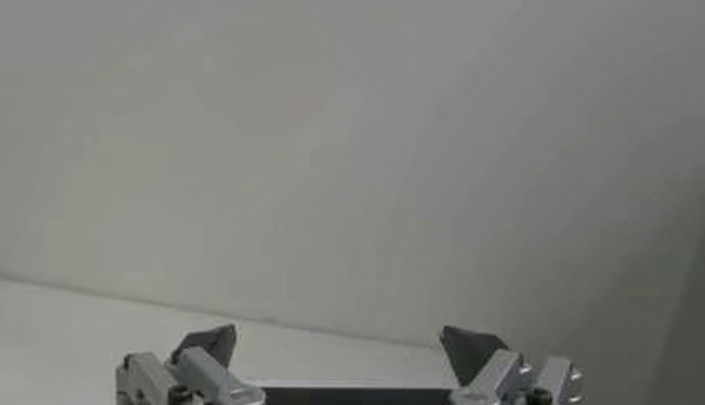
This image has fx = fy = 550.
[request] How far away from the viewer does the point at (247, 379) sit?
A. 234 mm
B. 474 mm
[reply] B
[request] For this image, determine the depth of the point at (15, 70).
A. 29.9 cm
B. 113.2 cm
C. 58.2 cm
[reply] C
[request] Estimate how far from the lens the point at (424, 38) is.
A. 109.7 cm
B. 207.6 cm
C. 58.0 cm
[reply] C
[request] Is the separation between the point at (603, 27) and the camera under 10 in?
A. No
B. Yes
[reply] A
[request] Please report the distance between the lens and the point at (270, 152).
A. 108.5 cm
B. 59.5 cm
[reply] B
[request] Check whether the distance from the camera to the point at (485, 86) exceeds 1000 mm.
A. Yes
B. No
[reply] B
